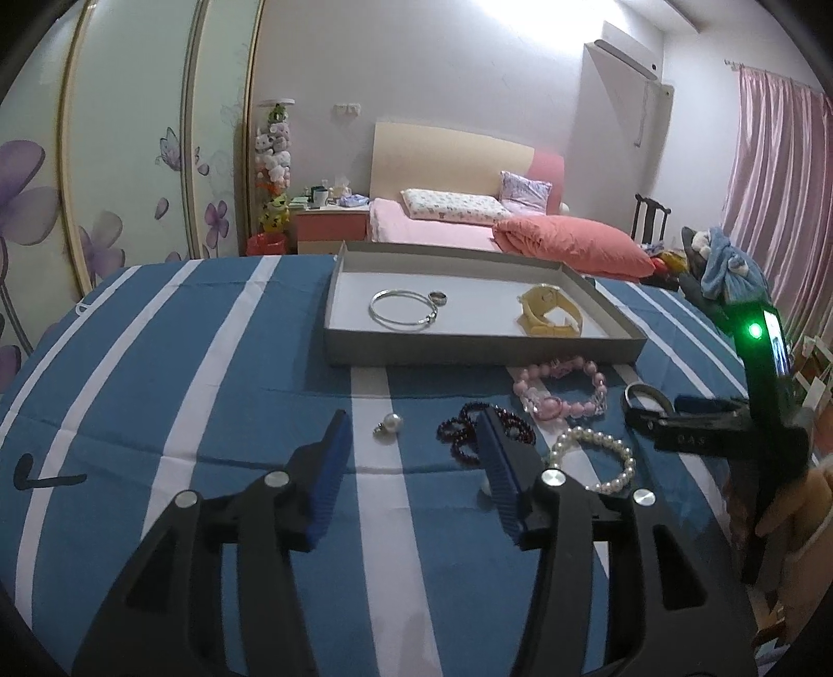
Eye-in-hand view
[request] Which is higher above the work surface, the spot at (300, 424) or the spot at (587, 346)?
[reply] the spot at (587, 346)
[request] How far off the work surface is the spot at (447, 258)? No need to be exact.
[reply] 2 cm
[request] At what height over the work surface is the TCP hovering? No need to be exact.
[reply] 7 cm
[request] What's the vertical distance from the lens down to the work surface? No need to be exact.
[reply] 17 cm
